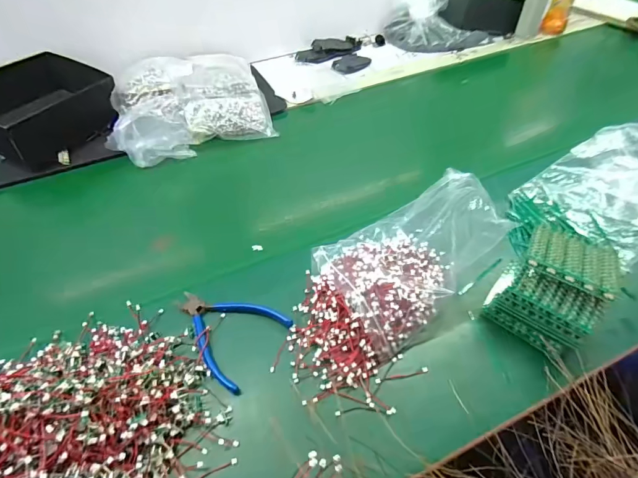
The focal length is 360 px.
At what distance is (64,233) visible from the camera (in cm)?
103.9

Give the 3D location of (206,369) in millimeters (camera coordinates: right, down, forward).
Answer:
(-124, 145, 399)

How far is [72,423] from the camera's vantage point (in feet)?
1.03

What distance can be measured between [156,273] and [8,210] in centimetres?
43.2

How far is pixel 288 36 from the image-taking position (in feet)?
3.34

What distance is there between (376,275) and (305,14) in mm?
891

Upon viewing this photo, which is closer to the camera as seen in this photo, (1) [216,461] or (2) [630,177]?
(1) [216,461]

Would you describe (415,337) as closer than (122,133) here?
Yes

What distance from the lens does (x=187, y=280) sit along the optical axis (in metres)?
1.28

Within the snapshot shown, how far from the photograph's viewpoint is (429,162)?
3.465 feet

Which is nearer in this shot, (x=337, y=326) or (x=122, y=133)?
(x=337, y=326)

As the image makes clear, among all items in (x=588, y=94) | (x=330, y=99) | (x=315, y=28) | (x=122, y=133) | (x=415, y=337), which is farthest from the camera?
(x=588, y=94)

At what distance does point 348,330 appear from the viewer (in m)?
0.40

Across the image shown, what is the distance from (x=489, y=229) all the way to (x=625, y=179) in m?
0.30

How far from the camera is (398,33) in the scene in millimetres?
1017

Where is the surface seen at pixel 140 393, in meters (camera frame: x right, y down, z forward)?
(-0.178, 0.154, 0.359)

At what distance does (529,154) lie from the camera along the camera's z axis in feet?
4.11

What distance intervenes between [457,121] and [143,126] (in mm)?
783

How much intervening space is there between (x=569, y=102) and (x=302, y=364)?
4.160 feet

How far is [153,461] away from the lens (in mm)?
336

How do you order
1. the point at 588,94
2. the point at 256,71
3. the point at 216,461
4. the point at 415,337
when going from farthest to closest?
the point at 588,94 > the point at 256,71 > the point at 415,337 > the point at 216,461

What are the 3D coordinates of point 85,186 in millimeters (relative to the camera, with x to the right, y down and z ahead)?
(-635, -142, 979)

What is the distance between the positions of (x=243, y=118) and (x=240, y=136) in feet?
0.13
